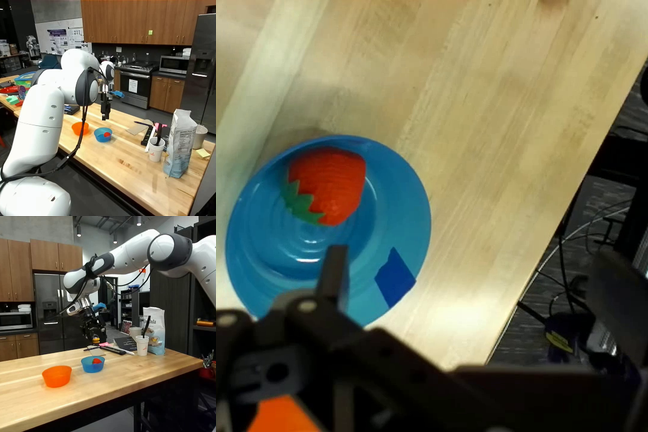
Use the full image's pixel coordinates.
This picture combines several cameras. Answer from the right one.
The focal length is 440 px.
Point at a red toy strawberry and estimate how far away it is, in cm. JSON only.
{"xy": [336, 180], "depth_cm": 24.3}
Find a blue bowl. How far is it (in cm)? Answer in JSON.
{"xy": [396, 198], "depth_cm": 28.7}
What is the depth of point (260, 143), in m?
0.26
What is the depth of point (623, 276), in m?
0.14
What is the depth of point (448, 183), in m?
0.33
